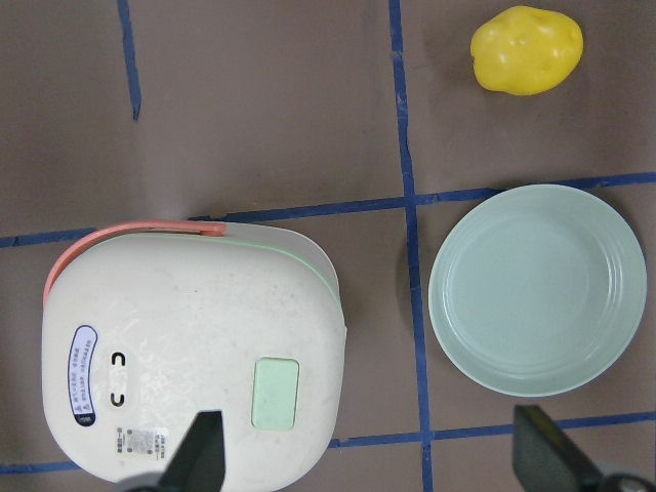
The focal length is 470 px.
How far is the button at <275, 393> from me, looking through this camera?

0.285m.

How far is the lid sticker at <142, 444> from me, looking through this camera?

0.290m.

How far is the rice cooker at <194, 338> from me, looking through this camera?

0.281m.

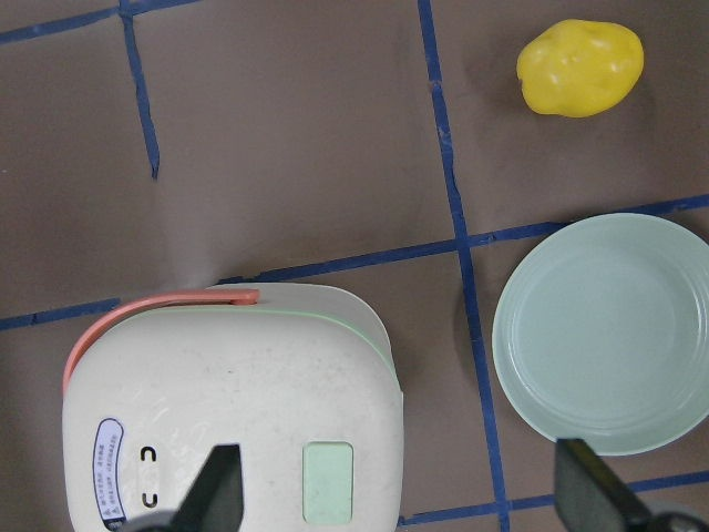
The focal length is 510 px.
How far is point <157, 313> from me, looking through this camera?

0.288m.

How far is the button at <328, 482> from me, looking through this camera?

0.268m.

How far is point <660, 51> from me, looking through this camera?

0.409m.

